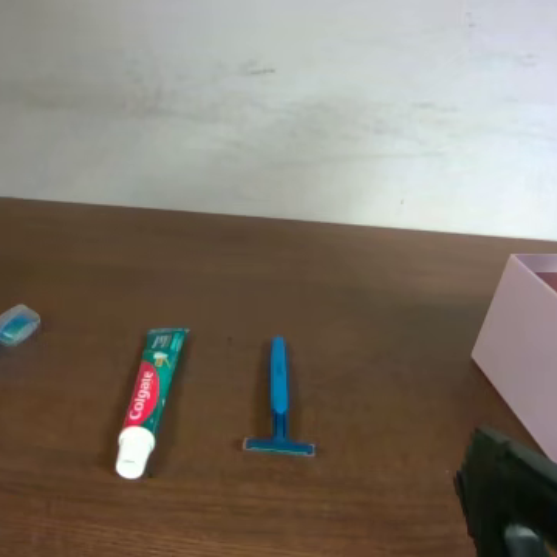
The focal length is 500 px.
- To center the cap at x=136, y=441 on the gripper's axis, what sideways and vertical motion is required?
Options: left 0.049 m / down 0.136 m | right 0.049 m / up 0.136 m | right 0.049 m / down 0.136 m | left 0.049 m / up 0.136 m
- left 0.049 m / down 0.136 m
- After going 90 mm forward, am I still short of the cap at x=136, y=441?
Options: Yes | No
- Yes
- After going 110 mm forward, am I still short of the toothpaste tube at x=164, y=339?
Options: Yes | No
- Yes
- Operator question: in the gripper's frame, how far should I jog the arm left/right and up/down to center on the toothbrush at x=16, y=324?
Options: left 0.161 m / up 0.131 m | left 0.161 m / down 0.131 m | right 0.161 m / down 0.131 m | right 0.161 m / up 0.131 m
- left 0.161 m / down 0.131 m
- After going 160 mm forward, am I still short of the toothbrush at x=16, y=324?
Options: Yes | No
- Yes
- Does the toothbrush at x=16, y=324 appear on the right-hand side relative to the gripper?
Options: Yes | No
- No
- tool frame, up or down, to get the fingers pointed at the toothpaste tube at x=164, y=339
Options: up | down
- down
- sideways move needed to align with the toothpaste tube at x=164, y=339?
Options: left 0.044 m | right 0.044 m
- left 0.044 m
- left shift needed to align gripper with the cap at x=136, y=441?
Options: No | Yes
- Yes
